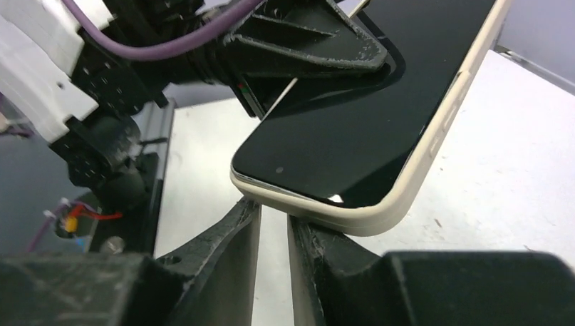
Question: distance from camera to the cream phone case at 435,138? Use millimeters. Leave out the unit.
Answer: 98

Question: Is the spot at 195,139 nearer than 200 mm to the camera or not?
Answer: Nope

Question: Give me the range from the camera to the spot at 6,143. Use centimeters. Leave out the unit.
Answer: 59.9

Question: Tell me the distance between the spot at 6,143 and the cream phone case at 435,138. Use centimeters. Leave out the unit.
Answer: 79.1

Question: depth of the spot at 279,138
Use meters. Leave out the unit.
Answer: 0.126

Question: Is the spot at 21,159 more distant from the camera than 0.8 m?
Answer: Nope

